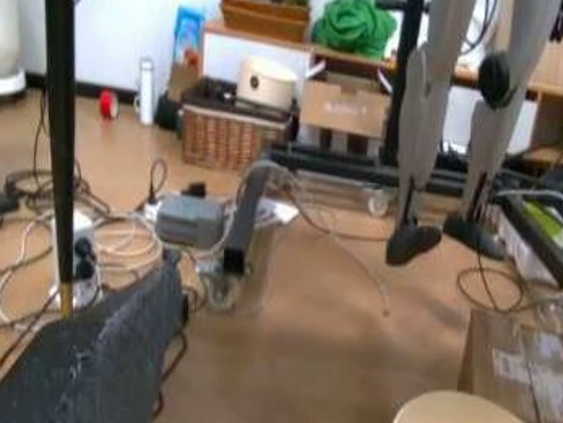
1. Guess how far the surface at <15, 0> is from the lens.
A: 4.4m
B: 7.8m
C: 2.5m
C
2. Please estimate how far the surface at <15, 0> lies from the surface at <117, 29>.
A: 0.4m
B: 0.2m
A
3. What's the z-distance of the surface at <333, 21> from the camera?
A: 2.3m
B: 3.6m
A
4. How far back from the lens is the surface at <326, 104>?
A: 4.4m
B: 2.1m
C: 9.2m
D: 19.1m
B
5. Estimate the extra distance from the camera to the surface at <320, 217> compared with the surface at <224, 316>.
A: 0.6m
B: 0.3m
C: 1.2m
A
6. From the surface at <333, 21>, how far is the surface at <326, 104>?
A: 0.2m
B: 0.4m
B
